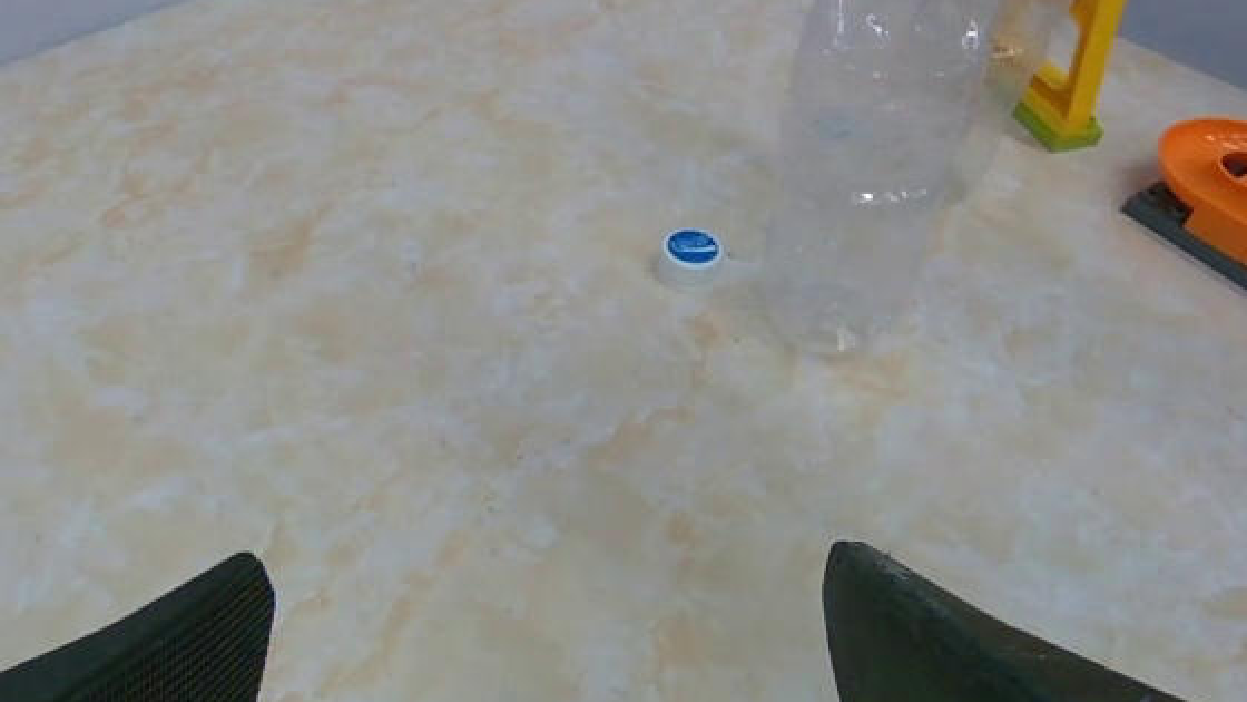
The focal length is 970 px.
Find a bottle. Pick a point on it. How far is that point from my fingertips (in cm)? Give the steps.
Where the fingertips would meet: at (550, 567), depth ≈ 14.9 cm
Bottle: at (891, 52), depth ≈ 35.0 cm
Ahead = object depth − fingertip depth = 35.0 − 14.9 = 20.1 cm
Right of the fingertips ≈ 12.5 cm
Down from the fingertips ≈ -16.1 cm
Straight-line distance = √(ahead² + right² + down²) = √(20.1² + 12.5² + (-16.1)²) = 28.6 cm
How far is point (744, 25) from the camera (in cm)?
63.0
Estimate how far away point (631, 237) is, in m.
0.487
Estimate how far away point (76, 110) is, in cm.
54.2
